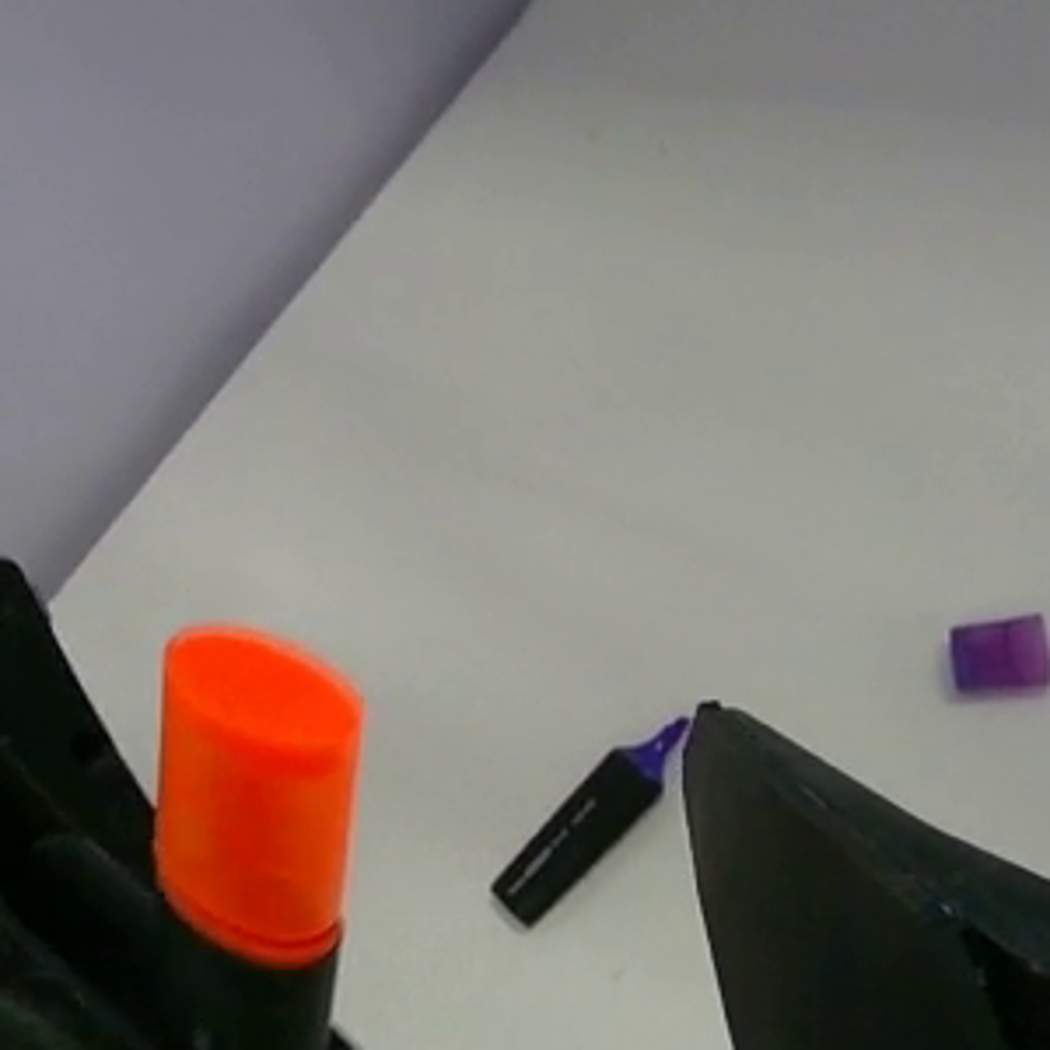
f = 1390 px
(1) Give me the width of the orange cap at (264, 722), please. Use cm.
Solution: Around 2.3 centimeters.
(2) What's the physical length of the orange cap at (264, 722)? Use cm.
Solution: Around 3.9 centimeters.
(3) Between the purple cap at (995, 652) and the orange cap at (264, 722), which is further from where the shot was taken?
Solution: The purple cap.
